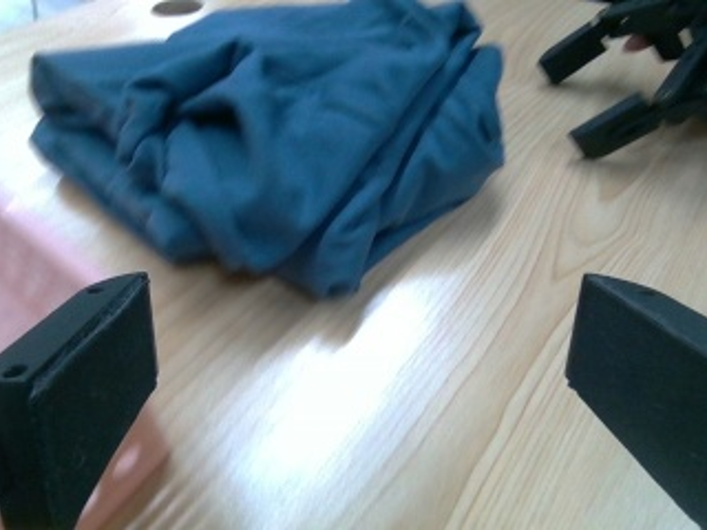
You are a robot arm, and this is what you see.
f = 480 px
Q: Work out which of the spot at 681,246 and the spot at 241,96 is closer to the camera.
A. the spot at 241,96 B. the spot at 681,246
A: A
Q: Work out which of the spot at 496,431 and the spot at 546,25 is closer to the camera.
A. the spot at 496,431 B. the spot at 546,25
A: A
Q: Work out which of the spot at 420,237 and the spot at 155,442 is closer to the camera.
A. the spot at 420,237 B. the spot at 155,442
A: B
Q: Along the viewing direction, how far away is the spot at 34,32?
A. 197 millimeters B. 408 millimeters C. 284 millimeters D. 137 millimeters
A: B
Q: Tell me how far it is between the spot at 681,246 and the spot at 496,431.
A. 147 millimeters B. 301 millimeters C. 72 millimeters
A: A
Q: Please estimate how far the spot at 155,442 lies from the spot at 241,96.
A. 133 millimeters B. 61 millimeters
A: A
